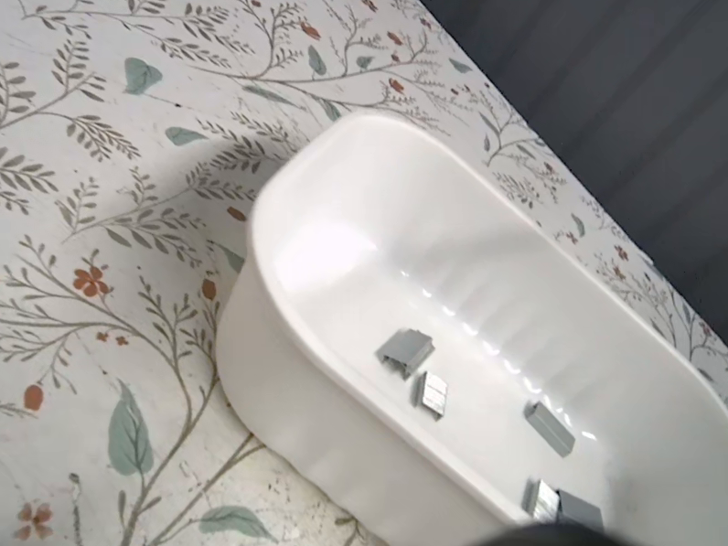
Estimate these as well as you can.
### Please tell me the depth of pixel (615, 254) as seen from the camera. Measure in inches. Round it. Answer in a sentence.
From where the picture was taken, pixel (615, 254) is about 21 inches away.

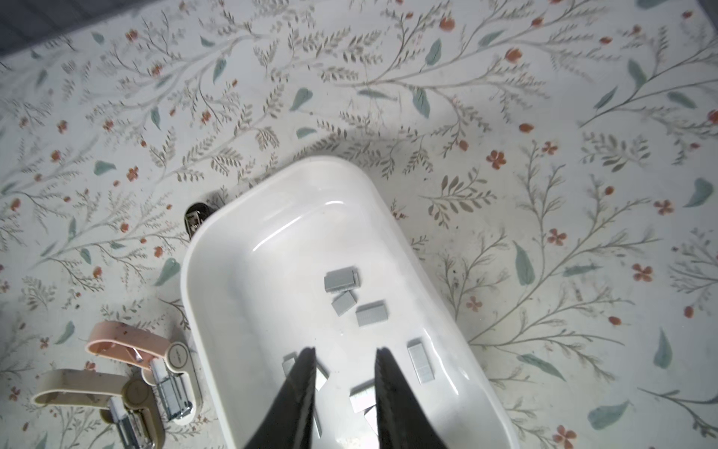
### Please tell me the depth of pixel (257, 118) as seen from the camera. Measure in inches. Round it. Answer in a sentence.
From where the picture was taken, pixel (257, 118) is about 11 inches away.

